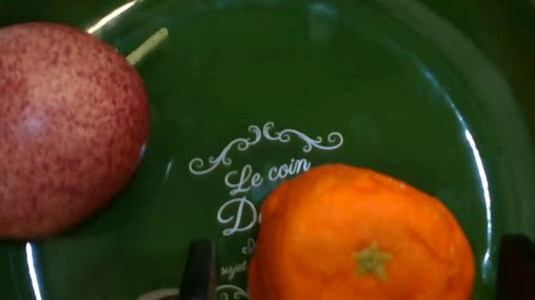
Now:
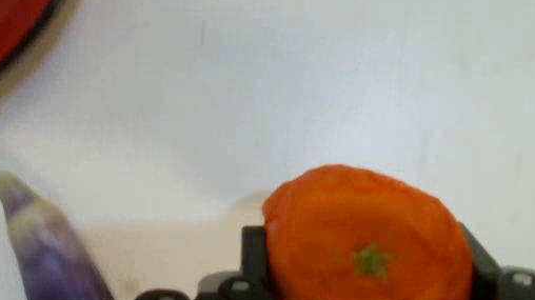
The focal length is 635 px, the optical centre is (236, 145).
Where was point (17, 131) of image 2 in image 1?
out of view
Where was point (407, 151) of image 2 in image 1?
out of view
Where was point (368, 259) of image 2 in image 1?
moved
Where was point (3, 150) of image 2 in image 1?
out of view
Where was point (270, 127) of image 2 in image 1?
out of view
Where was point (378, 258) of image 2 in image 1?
moved
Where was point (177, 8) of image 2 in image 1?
out of view
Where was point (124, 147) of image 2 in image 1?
out of view
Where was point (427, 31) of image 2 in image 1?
out of view
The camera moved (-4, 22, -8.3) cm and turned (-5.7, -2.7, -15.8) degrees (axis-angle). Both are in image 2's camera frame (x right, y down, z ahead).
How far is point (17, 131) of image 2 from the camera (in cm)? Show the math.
Match in image 1: out of view, so can't triangulate
Depth by eye ~ 29.4 cm
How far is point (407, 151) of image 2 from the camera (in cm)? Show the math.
Match in image 1: out of view, so can't triangulate
Depth by eye ~ 29.0 cm
